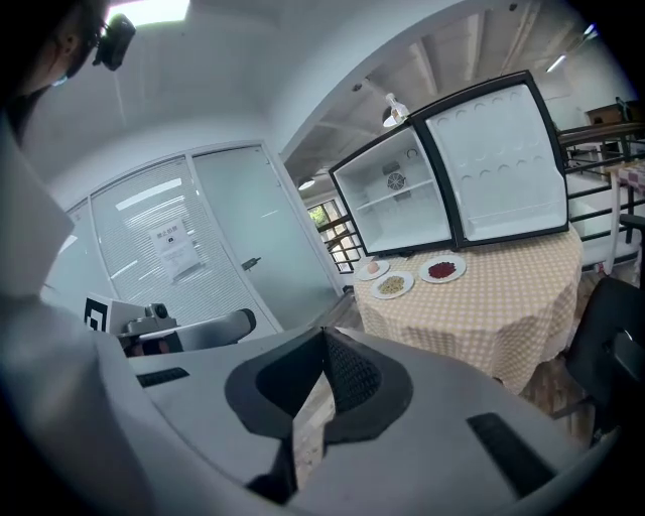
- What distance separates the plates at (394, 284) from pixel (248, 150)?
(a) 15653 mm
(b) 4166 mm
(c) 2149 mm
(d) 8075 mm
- (c) 2149 mm
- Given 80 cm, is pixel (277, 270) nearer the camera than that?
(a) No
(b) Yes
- (a) No
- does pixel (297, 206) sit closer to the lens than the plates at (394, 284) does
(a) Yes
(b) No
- (b) No
